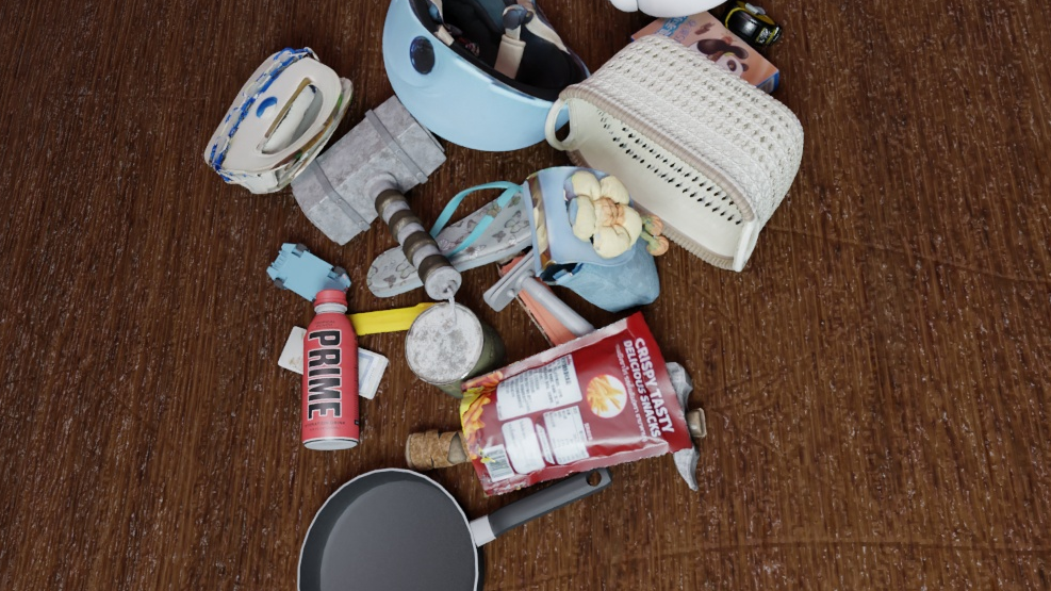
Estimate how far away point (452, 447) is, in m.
0.98
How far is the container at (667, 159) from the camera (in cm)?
99.8
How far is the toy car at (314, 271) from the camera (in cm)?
119.4
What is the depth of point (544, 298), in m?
1.00
